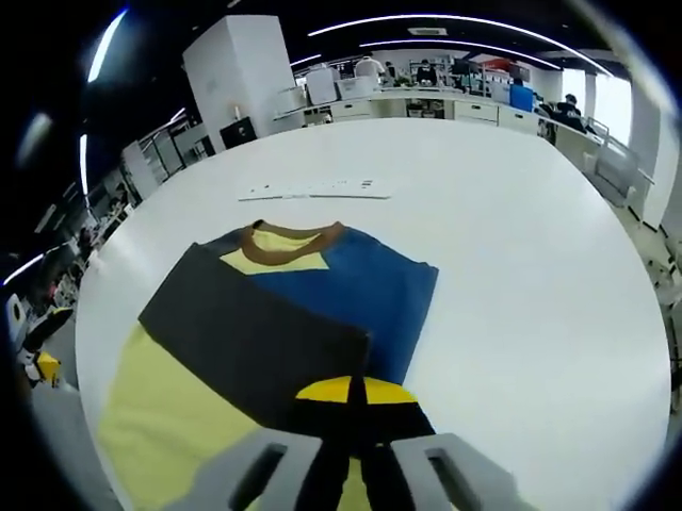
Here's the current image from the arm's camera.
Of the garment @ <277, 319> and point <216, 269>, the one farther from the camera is point <216, 269>.
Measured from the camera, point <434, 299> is 17 centimetres away.
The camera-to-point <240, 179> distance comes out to 47 centimetres.
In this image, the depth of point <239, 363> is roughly 15 centimetres.
